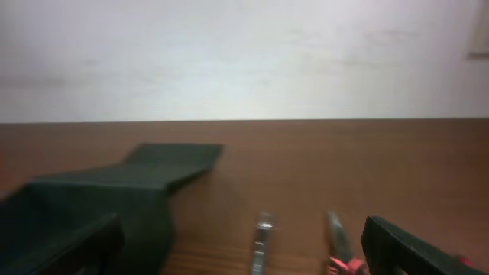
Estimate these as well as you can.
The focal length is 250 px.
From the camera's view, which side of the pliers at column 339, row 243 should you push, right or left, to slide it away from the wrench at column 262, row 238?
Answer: Left
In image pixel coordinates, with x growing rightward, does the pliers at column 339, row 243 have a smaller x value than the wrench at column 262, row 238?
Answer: No
